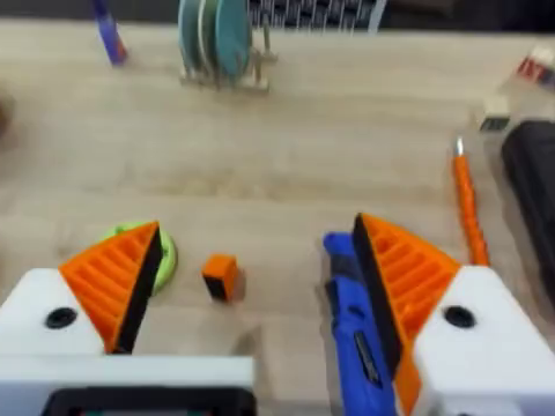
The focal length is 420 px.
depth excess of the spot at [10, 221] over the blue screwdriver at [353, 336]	9 cm
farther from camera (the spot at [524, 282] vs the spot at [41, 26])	The spot at [41, 26]
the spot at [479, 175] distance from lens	53 cm
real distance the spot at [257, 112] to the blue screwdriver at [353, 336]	32 cm
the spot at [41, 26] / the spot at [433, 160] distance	64 cm
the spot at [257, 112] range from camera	58 cm
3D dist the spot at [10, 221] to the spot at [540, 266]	60 cm
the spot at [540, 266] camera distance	48 cm
